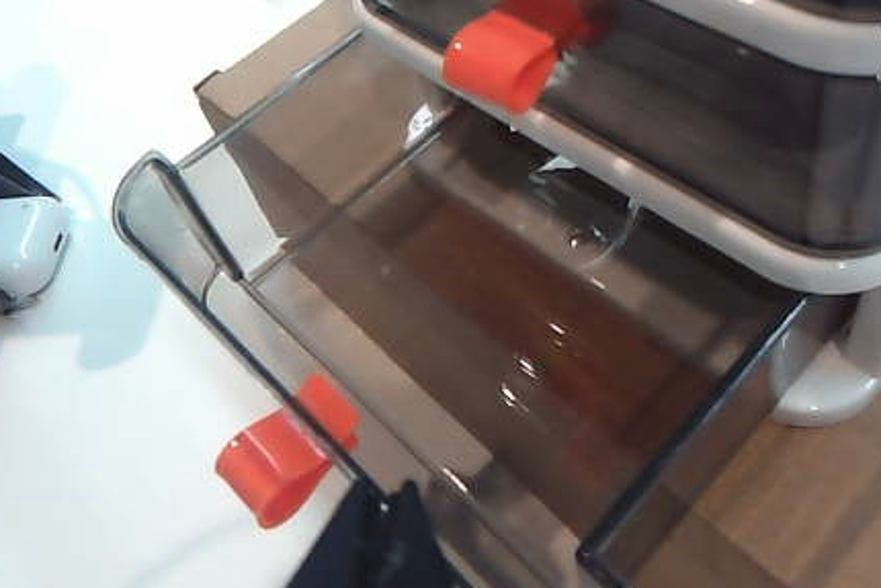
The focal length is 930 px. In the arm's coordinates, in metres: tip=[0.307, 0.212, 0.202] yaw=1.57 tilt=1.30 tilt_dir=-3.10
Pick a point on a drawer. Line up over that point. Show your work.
Drawer: at (552, 359)
Spot straight below the gripper: below the image
Offset right in the image ≈ 0.014 m
Offset up in the image ≈ 0.070 m
Image right, in the arm's axes = (cos(yaw), sin(yaw)) = (cos(1.57), sin(1.57)) = (0.001, 1.000)
Image up, in the arm's axes = (-sin(yaw), cos(yaw)) = (-1.000, 0.001)
Move = offset right · image right + offset up · image up = 0.014 · (0.001, 1.000) + 0.070 · (-1.000, 0.001) = (-0.070, 0.014) m
New position = tip + move = (0.307, 0.212) + (-0.070, 0.014) = (0.237, 0.226) m
Distance to move = √((-0.070)² + 0.014²) = 0.071 m
Lined up before the move (within 0.02 m)? 0.071 ≥ 0.02, so no
